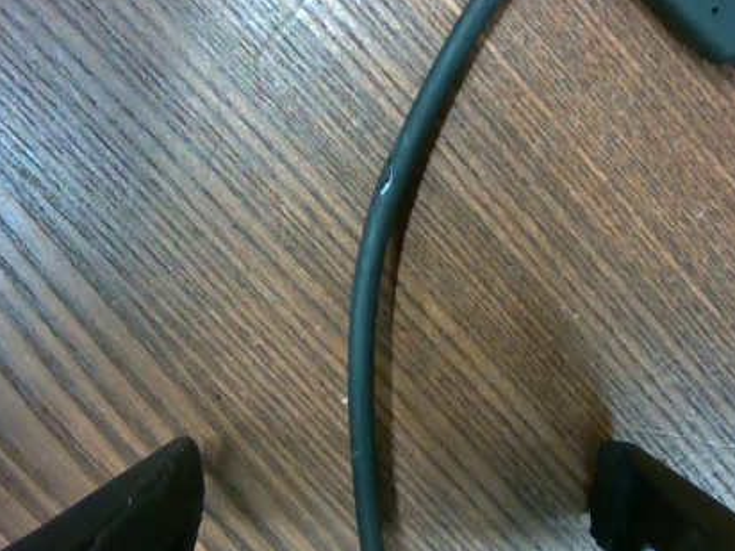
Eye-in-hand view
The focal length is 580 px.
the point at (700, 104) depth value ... 8.7 centimeters.
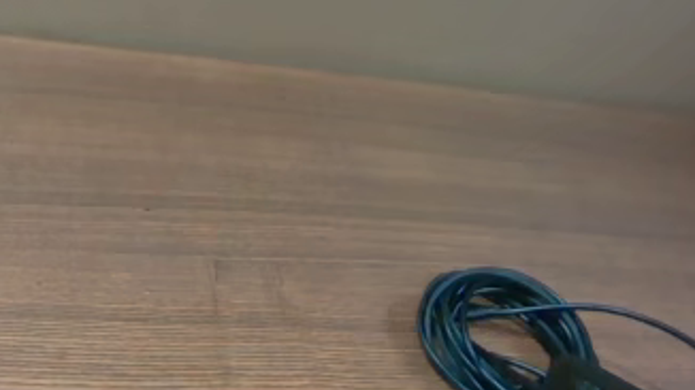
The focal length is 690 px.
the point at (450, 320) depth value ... 37.5 centimeters.
